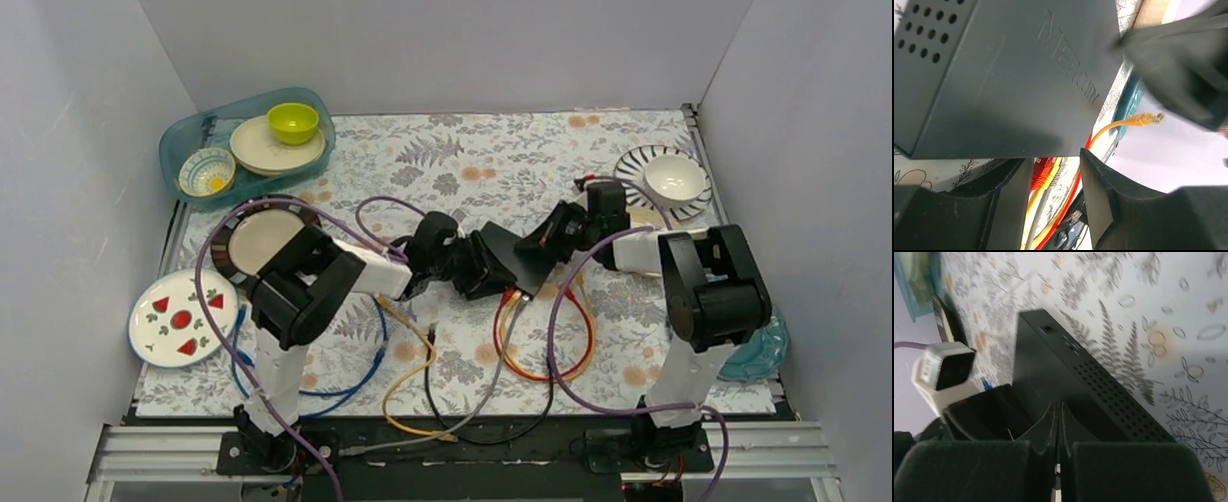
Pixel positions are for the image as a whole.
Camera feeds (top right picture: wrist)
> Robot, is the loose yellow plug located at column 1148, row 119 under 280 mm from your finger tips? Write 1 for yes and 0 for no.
1
